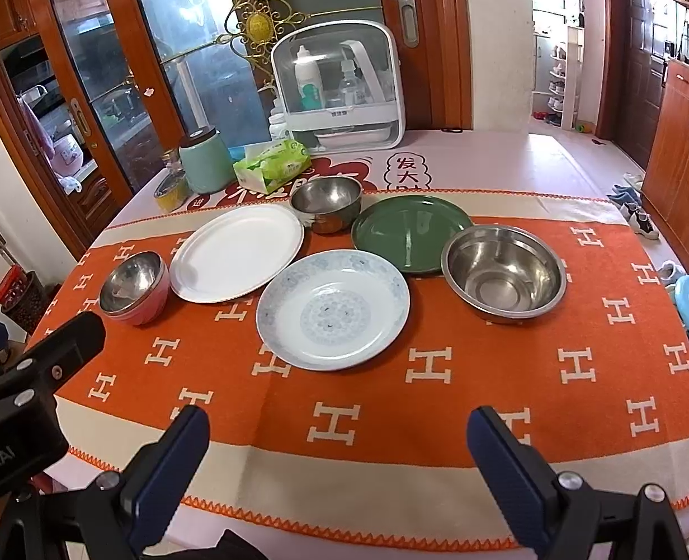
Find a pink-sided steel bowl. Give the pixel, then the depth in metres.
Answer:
(134,287), 0.463 metres

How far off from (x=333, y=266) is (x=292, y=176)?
0.308 m

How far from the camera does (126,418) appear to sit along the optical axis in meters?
0.344

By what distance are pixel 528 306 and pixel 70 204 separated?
5.584 feet

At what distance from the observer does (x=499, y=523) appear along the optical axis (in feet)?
0.711

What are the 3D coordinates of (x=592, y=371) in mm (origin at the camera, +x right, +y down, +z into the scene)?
(277, 93, 298)

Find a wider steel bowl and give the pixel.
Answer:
[503,273]

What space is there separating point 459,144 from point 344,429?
658mm

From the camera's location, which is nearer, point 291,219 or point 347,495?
point 347,495

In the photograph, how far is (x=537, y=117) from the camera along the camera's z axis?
263.4cm

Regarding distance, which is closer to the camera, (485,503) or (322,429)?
(485,503)

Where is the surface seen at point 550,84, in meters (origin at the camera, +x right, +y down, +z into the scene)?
(1.883, -1.856, 2.359)

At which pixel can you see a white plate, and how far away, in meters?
(237, 252), 0.531 meters

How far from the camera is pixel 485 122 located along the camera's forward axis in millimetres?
751

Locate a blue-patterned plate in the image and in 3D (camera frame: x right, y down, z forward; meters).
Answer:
[333, 308], at (-0.014, 0.034, 0.412)

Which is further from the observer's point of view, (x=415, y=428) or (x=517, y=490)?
(x=415, y=428)

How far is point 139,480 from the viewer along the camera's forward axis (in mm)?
67

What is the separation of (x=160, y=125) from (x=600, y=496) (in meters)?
1.113

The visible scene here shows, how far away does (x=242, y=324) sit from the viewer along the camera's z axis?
425 millimetres

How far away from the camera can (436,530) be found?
0.738 feet

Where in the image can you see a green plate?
(413, 233)

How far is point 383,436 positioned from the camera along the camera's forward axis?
29.6cm
